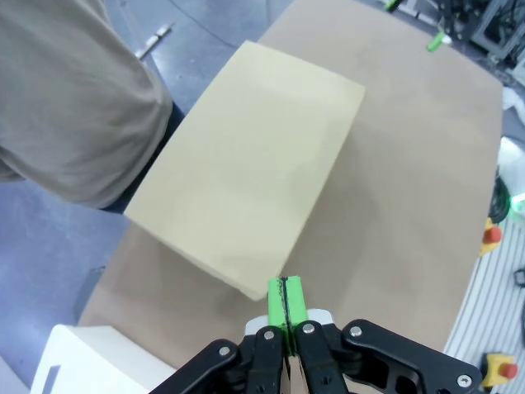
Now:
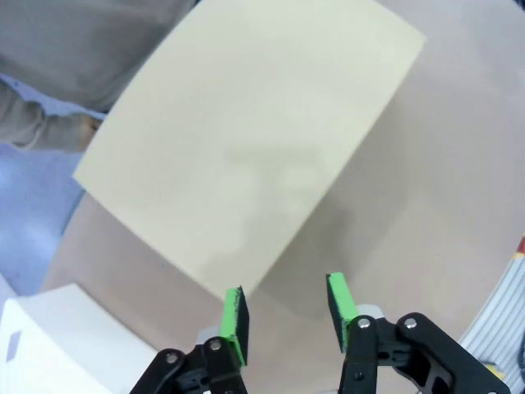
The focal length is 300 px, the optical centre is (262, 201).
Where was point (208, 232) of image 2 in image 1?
[236, 240]
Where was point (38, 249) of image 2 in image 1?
[42, 337]
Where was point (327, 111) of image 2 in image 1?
[305, 148]
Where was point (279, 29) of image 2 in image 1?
[265, 99]
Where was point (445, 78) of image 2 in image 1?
[391, 118]
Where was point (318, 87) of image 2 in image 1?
[297, 134]
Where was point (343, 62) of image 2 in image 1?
[311, 115]
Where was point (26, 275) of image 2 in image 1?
[31, 362]
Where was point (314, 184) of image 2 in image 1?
[306, 196]
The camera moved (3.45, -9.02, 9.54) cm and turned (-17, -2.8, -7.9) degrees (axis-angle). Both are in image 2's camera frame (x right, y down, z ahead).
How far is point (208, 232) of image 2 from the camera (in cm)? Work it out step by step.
Match in image 1: (236, 240)
Lens distortion: small
Without the rotation = (236, 240) rotated by (17, 2.8, 7.9) degrees = (252, 148)
Disparity in y = 148 - 232 = -84 px
Pixels from centre = 148 - 201 = -53 px
Depth = (focal length * move down - pixels from centre * move ahead) / disparity = (300 * (-9.02) - (-53) * 9.54) / (-84) = (-2706 - (-505.62)) / (-84) = -2200.38 / (-84) = 26.2 cm
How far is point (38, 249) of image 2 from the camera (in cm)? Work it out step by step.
Match in image 1: (42, 337)
Lens distortion: too large to triangulate
Depth ~ 143.7 cm
